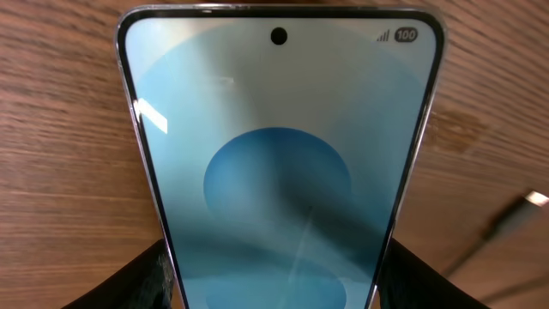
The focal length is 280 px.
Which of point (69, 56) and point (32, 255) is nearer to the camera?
point (69, 56)

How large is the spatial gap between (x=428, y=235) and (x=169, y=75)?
15.9 cm

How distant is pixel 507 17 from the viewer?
89 mm

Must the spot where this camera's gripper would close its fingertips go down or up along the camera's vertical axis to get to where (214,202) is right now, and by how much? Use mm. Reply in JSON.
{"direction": "up", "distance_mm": 21}

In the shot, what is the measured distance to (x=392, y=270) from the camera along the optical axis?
0.246 ft

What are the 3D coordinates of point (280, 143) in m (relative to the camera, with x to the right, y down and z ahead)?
(0.001, -0.003, 0.070)

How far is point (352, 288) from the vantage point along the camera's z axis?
0.306 ft

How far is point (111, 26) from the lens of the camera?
0.063 metres

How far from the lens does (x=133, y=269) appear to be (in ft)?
0.230

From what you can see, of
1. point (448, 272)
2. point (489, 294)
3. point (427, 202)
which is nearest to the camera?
point (427, 202)

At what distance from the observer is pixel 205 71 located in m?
0.062

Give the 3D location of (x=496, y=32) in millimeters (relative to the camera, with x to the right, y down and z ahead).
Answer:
(73, -41, 91)

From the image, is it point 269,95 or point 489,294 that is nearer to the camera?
point 269,95

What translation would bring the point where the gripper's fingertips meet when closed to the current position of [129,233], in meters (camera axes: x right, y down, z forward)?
(-0.051, -0.006, 0.004)

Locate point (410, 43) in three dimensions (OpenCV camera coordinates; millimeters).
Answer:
(30, -24, 60)

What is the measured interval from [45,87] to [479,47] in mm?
129

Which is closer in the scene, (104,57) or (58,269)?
(104,57)

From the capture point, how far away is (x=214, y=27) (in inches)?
2.28

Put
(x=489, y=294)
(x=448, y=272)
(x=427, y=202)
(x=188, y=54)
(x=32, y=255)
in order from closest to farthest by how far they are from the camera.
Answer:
(x=188, y=54)
(x=32, y=255)
(x=427, y=202)
(x=448, y=272)
(x=489, y=294)

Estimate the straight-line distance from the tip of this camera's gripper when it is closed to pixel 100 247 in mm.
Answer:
62

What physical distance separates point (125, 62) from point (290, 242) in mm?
64

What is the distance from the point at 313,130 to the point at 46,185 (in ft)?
0.258

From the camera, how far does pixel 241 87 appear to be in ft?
0.208

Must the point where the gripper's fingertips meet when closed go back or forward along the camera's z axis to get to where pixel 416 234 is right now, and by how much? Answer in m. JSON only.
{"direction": "forward", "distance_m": 0.057}

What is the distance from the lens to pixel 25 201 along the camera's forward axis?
0.267 ft

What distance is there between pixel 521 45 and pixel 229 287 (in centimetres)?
13.2
